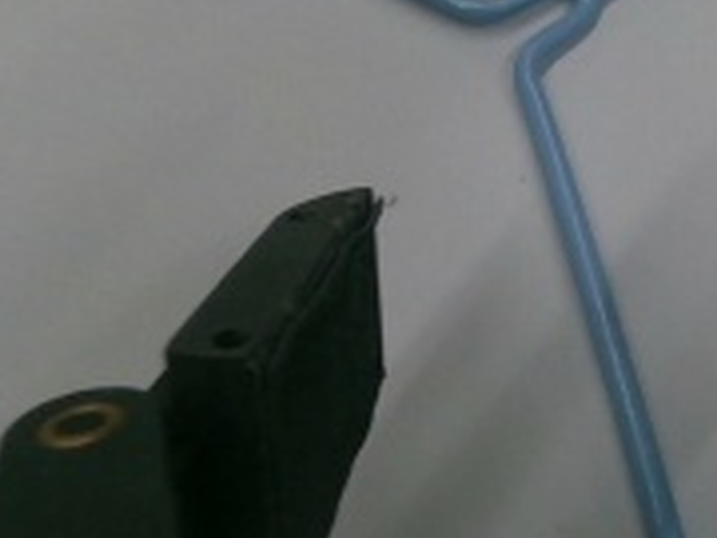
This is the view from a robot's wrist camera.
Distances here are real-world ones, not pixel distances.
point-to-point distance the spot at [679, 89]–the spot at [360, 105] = 5 cm.
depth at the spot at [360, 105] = 15 cm.
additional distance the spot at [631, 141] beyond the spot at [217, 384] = 7 cm.
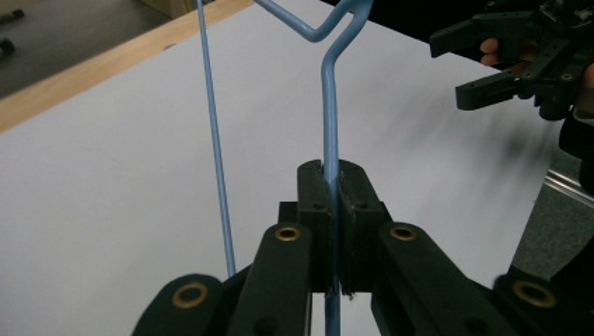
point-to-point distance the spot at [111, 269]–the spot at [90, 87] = 28 cm.
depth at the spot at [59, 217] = 28 cm.
